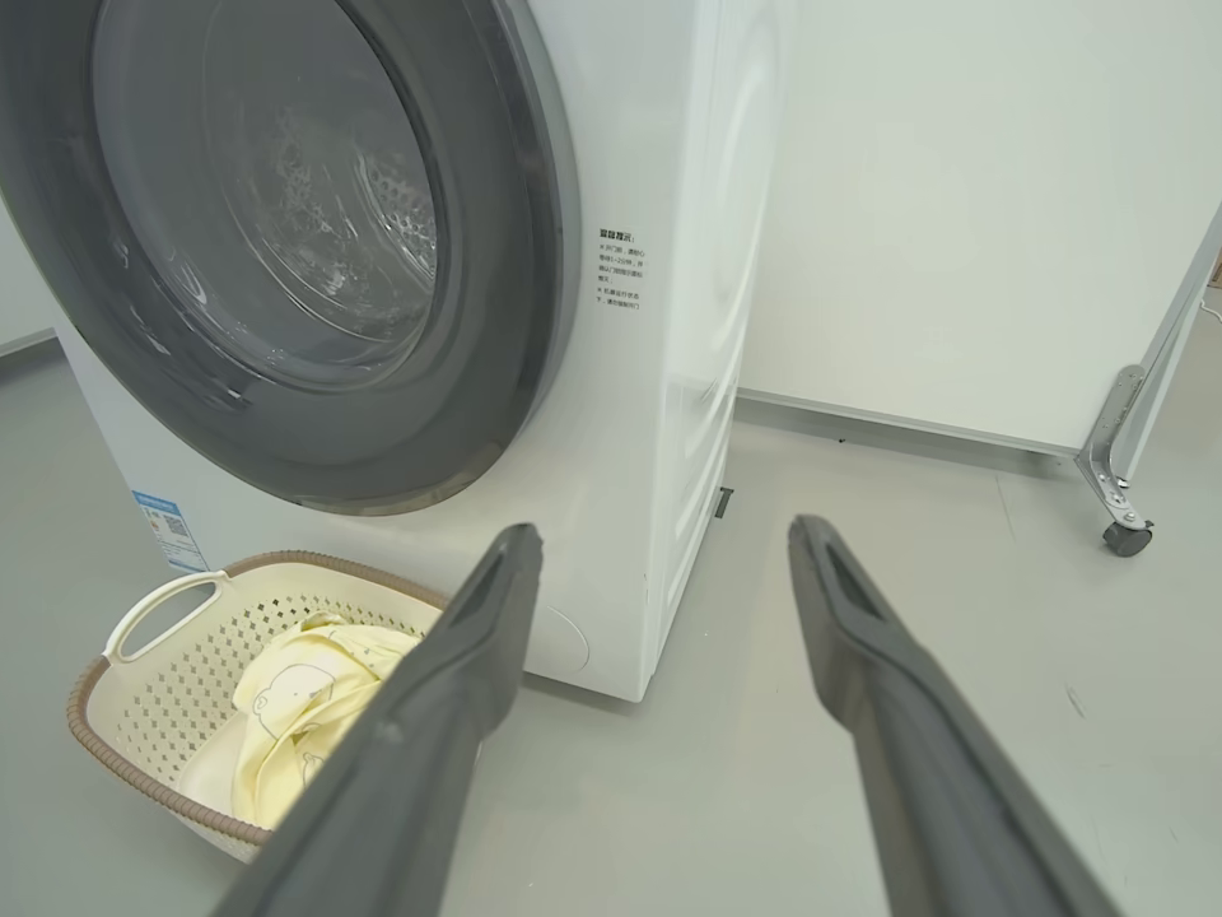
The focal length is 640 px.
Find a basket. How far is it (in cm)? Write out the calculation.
Position in the image: (152, 711)
Opposite edges: (144, 793), (327, 557)
Size in pixels = √((327 - 144)² + (793 - 557)²) = 299 px
Actual size ≈ 22.5 cm
Depth = focal length · actual size / size in pixels = 640 · 22.5 / 299 = 48.2 cm
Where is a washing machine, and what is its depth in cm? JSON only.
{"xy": [390, 212], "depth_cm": 45.4}
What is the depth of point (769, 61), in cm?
50.2
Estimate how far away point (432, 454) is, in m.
0.45
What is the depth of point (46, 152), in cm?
44.4
